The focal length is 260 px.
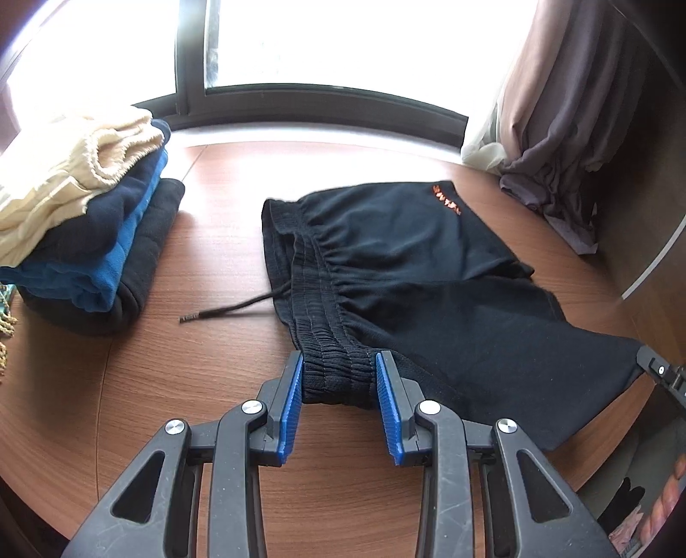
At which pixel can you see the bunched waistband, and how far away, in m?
(326, 301), 0.201 m

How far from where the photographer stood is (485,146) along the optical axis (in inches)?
19.48

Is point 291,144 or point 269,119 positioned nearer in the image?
point 291,144

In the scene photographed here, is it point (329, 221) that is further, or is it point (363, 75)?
point (363, 75)

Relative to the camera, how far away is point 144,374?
166 mm

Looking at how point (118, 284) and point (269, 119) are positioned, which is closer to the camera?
point (118, 284)

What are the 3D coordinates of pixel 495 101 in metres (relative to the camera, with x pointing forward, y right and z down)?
(0.378, 0.327, -0.398)

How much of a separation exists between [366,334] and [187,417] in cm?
15.0

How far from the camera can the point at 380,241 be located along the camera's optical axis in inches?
10.33

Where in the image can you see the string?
[232,309]

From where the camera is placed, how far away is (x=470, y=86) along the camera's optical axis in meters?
0.47

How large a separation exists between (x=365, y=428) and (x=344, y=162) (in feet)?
1.27

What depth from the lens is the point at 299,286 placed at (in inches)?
8.21

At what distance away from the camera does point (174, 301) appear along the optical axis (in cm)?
21.0

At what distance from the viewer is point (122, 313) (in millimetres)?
161

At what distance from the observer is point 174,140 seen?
0.41 metres

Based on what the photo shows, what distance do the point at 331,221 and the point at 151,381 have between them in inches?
9.10

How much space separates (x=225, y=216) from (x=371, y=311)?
8.12 inches

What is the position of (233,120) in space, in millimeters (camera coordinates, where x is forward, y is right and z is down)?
(471, -239, -382)
